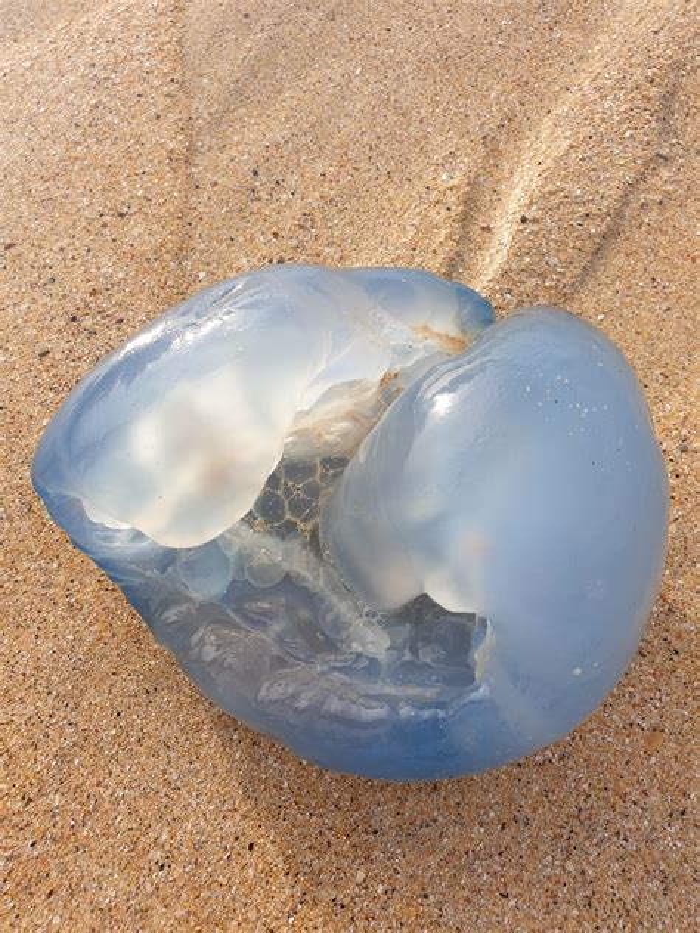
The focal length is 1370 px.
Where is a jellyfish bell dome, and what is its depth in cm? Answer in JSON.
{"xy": [374, 510], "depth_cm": 61.9}
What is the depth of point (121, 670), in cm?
74.1
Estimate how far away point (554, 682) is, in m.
0.592
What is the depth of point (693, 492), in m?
0.753
